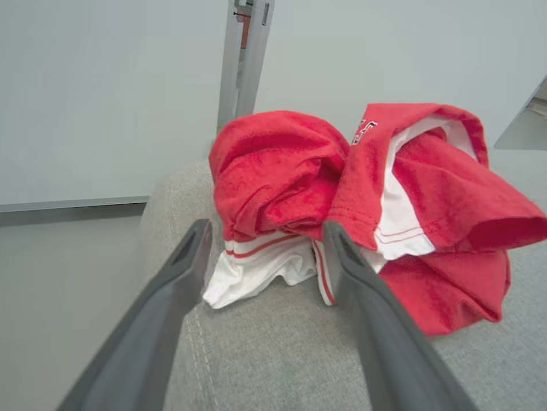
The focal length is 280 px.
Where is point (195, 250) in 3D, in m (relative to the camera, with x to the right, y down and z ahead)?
(-0.026, 0.015, 0.090)

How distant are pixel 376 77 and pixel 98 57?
583 mm

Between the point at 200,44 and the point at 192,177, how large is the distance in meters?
0.307

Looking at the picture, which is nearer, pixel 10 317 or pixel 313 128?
pixel 313 128

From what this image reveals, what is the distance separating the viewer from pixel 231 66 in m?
0.536

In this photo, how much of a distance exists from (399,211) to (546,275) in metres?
0.220

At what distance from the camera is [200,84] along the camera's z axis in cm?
53.4

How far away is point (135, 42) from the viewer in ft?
1.469

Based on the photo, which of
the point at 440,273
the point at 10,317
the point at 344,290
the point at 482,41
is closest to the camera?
the point at 344,290

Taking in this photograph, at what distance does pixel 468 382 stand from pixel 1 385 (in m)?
0.590

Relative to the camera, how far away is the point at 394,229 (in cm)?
17.2

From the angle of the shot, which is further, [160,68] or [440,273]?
[160,68]

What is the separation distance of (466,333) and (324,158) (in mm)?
166

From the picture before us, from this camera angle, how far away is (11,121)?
0.445 m

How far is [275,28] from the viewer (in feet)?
1.705

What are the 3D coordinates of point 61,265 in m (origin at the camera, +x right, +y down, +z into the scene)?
(-0.437, 0.124, 0.543)

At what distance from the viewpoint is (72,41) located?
41.2 cm

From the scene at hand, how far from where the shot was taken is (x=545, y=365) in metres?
0.201

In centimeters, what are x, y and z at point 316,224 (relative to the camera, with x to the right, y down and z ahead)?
(2.7, 1.2, 18.3)

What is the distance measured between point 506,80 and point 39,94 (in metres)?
1.162

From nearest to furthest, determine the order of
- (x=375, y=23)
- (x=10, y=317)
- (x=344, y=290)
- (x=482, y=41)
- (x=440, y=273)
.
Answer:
(x=344, y=290)
(x=440, y=273)
(x=10, y=317)
(x=375, y=23)
(x=482, y=41)

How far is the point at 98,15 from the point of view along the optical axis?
1.327 ft

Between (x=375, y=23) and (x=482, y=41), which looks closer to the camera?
(x=375, y=23)
